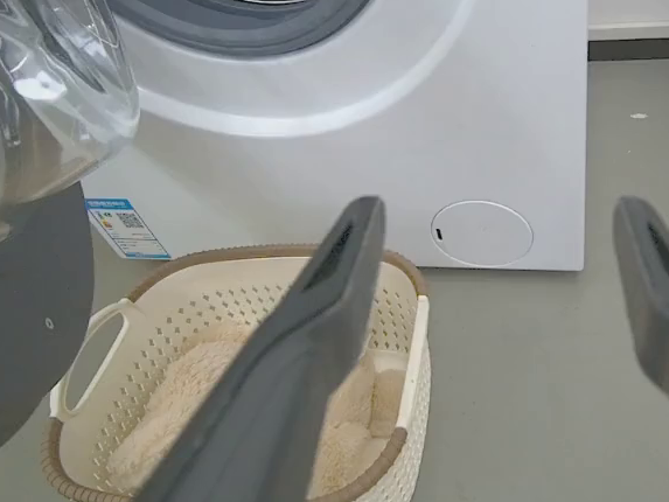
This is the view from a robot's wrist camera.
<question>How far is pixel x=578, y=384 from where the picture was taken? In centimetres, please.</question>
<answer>56.9 centimetres</answer>
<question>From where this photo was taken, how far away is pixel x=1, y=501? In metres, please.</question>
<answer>0.700 metres</answer>
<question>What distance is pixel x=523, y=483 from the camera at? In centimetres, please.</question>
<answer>52.7 centimetres</answer>
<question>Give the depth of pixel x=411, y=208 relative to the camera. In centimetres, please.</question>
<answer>61.9 centimetres</answer>
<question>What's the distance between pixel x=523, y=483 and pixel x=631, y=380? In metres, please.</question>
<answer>0.151 metres</answer>
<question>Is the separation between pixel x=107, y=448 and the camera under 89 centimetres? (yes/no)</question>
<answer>yes</answer>
